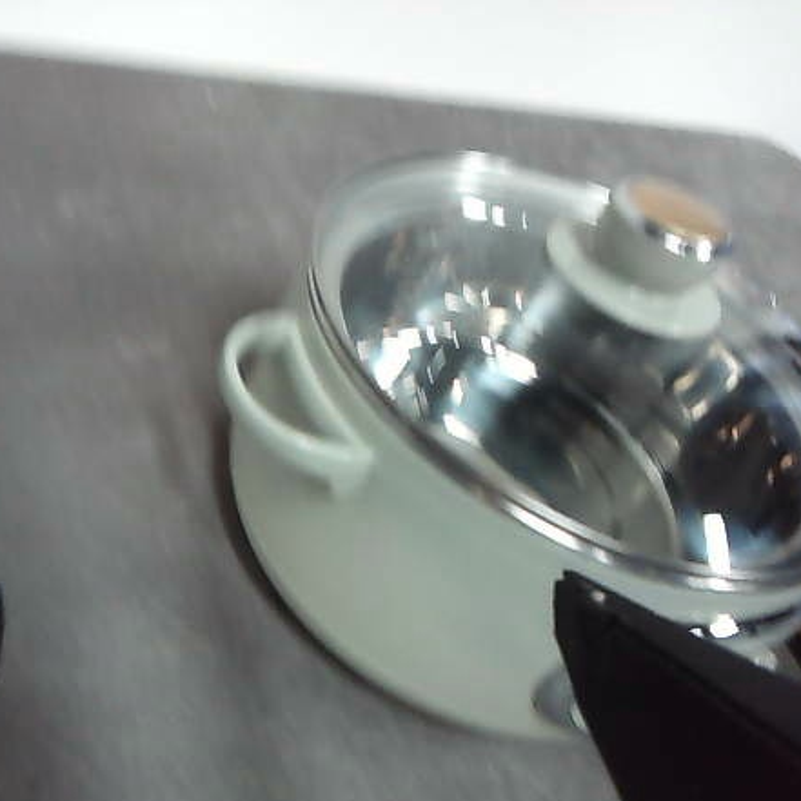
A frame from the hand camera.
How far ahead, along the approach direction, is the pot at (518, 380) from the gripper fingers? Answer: 293 millimetres.
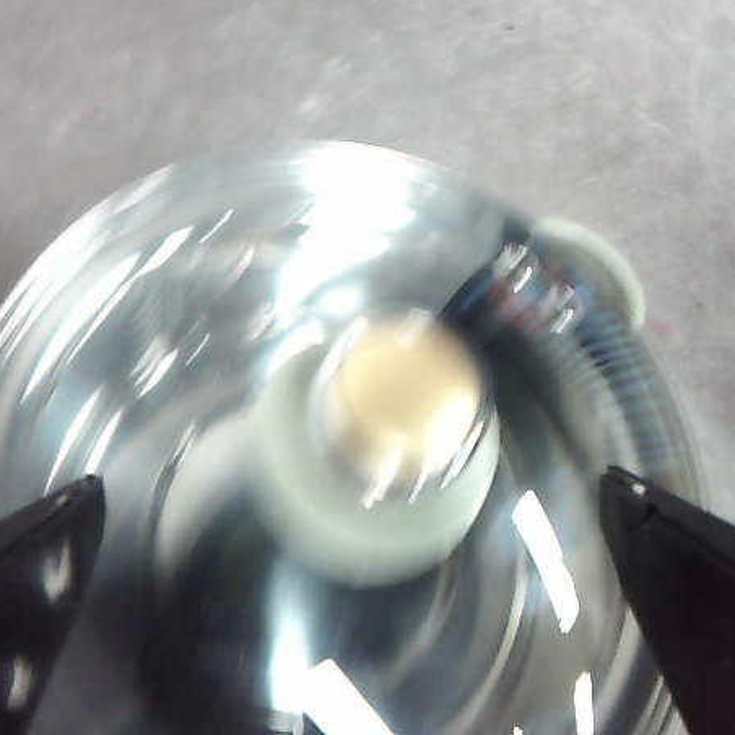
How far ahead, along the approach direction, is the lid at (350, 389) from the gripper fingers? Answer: 56 millimetres.
